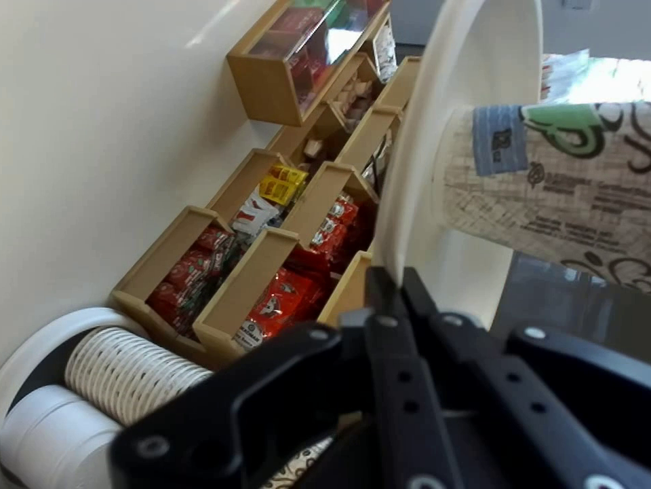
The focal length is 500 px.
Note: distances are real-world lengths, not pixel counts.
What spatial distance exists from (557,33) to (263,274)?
263.2cm

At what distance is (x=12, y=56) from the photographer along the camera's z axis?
429mm

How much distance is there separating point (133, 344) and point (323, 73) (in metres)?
0.490

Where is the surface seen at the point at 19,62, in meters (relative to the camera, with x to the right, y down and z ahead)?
(-0.276, -0.164, 0.435)

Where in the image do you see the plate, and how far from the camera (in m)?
(413, 163), 0.158 m

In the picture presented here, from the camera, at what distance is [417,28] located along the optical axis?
2.950m

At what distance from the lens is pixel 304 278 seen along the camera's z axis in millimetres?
610

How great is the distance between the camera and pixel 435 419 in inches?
3.38

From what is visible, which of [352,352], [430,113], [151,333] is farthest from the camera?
[151,333]

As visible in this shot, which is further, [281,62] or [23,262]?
[281,62]

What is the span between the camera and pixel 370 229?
76.8 cm

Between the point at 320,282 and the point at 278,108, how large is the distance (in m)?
0.274

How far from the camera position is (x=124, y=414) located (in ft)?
1.647

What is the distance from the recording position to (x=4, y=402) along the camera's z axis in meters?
0.468

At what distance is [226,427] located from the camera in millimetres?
90

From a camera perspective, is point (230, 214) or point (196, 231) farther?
point (230, 214)

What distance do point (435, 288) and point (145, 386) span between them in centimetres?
38.9

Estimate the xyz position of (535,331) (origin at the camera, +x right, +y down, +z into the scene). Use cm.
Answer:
(5.0, 2.1, 12.2)
